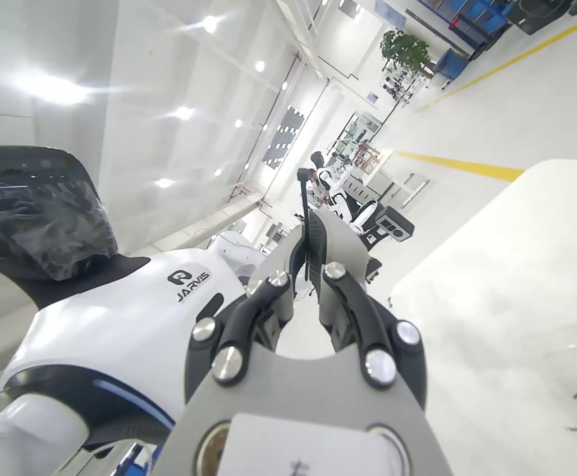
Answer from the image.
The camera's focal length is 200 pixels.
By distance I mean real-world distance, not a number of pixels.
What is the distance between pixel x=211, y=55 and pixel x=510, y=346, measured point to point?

20.0 feet

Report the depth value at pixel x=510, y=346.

1.2 feet

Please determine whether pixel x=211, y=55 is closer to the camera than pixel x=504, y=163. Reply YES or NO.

NO

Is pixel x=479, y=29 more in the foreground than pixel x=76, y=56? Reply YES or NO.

NO

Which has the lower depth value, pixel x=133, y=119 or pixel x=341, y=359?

pixel x=341, y=359

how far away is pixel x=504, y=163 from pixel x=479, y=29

12.2 feet

